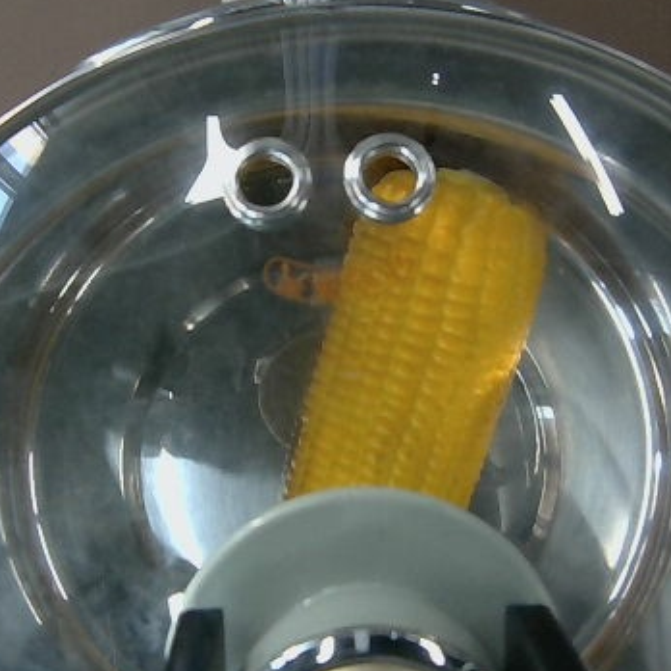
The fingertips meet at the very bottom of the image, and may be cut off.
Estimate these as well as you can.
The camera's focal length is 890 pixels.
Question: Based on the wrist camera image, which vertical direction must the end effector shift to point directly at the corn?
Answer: up

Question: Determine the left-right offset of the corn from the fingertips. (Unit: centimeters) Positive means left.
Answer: -2.1

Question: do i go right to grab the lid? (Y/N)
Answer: N

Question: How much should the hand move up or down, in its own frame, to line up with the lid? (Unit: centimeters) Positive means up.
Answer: +2.8

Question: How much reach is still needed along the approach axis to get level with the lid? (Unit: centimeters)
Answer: 9.5

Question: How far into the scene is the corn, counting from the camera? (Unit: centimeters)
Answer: 21.3

